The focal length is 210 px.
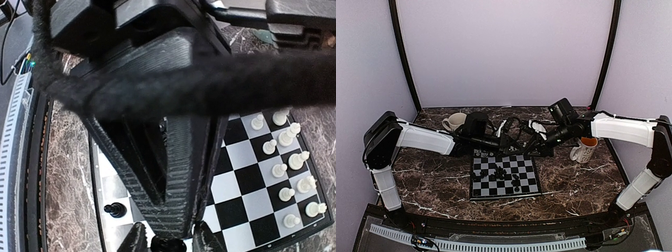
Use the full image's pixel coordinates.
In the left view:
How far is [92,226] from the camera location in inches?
9.52

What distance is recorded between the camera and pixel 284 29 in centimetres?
6.2

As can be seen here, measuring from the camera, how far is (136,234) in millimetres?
79

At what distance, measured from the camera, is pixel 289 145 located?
9.25 inches

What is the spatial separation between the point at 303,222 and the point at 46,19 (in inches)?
11.37

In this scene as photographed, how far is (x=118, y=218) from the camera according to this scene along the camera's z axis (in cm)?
22.7

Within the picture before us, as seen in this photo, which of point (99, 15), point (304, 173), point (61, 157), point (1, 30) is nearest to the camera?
point (99, 15)

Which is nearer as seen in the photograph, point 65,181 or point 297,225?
point 297,225

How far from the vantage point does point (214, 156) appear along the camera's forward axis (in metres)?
0.088

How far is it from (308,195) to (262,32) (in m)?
0.271

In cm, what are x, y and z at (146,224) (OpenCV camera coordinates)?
(-2.4, 11.2, 22.2)

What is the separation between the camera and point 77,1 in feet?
0.198

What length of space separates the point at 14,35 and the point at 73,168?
1.676 feet

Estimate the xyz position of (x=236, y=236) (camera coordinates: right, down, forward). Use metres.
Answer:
(0.075, 0.122, 0.202)

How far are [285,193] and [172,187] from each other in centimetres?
19.1

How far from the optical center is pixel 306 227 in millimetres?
190

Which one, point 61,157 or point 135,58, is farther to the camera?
point 61,157
